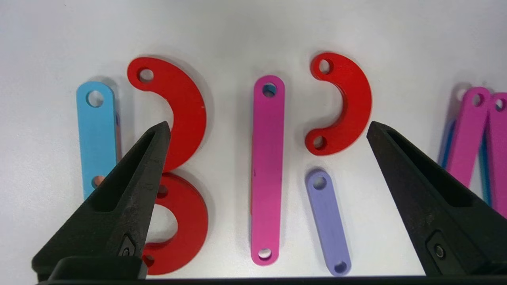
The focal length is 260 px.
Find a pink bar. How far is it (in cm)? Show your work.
Position in the image: (268, 106)
Opposite edges: (263, 265), (269, 75)
Size in the image = sqrt((269 - 263)**2 + (265 - 75)**2) = 190 px
Physical size ~ 13.1 cm
Depth = focal length * physical size / size in the image = 260 * 13.1 / 190 = 17.9 cm
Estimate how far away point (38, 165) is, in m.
0.158
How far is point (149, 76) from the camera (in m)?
0.158
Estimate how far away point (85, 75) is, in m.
0.154
